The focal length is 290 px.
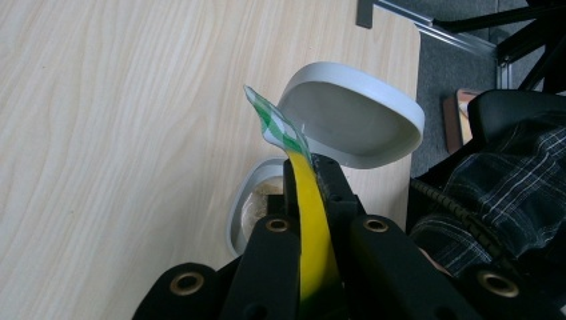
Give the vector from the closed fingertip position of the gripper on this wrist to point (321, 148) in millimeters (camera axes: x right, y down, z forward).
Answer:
(16, -15, 86)

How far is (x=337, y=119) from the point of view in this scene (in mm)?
167

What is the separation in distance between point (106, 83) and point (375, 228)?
0.297 meters

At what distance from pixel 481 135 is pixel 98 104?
1.399ft

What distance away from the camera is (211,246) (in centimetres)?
26.7

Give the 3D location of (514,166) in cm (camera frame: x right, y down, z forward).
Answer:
(21.9, 0.6, 27.2)

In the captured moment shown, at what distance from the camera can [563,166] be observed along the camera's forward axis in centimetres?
26.7

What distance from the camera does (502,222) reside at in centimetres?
24.0

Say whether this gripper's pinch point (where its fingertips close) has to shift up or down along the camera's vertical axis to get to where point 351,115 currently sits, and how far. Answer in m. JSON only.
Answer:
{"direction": "up", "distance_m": 0.032}

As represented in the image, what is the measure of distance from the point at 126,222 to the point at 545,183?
0.378 meters

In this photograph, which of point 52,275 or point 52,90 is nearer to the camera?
point 52,275

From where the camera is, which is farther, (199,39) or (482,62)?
(482,62)

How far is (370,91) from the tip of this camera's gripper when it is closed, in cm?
5.0

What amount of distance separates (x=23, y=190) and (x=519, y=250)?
41.6 centimetres

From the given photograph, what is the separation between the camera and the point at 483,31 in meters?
1.356

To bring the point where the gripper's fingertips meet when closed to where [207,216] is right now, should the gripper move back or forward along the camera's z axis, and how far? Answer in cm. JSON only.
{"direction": "forward", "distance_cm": 15.8}

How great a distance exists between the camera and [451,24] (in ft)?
4.190

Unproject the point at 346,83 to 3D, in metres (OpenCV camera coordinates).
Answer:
(0.028, -0.034, 0.128)

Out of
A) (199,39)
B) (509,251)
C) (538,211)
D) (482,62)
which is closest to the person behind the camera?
(509,251)

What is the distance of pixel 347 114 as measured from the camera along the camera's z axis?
0.518 feet

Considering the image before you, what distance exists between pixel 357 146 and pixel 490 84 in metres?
1.479

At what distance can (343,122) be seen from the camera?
6.57 inches

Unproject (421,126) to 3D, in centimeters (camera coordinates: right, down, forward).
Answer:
(6.6, -1.6, 13.8)

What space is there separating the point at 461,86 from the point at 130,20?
136.4 centimetres

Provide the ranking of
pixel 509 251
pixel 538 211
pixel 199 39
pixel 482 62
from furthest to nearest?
pixel 482 62, pixel 199 39, pixel 538 211, pixel 509 251

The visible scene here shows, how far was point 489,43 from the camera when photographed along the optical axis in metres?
1.350
